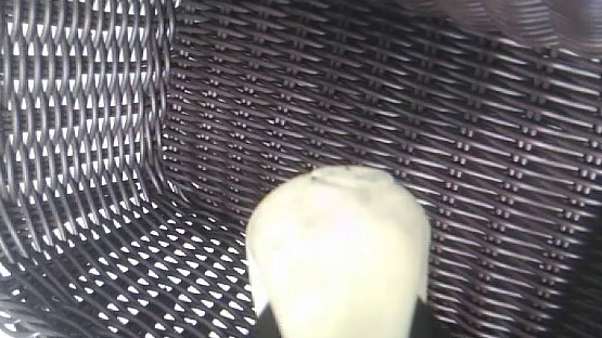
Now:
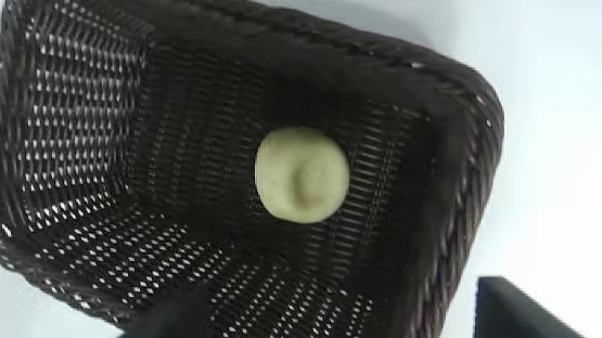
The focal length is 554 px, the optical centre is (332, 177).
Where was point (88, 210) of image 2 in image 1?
[116, 224]
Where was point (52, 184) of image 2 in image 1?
[61, 192]
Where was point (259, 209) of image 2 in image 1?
hidden
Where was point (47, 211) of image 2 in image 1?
[57, 233]
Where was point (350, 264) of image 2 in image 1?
[516, 322]
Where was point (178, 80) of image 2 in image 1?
[230, 24]
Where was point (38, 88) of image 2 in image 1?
[14, 51]
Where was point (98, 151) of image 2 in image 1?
[123, 136]
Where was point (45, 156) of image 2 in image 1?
[43, 153]
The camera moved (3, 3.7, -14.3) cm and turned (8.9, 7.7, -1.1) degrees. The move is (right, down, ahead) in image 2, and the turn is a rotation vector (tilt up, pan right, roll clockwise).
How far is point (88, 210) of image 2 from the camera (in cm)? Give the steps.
In image 1: (116, 224)
Lens distortion: small
With the camera's turn undone = (116, 224) rotated by (-8.9, -7.7, 1.1) degrees = (16, 313)
Parallax in y = 313 - 210 = 103 px
Pixels from centre = 313 - 177 = 136 px
Depth = (focal length · move down - pixels from centre · move ahead) / parallax = (554 · 3.7 - 136 · (-14.3)) / 103 = (2049.8 - (-1944.8)) / 103 = 3994.6 / 103 = 38.8 cm
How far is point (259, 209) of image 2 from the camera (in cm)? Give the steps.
In image 1: hidden, so can't triangulate
Depth ≈ 38.2 cm
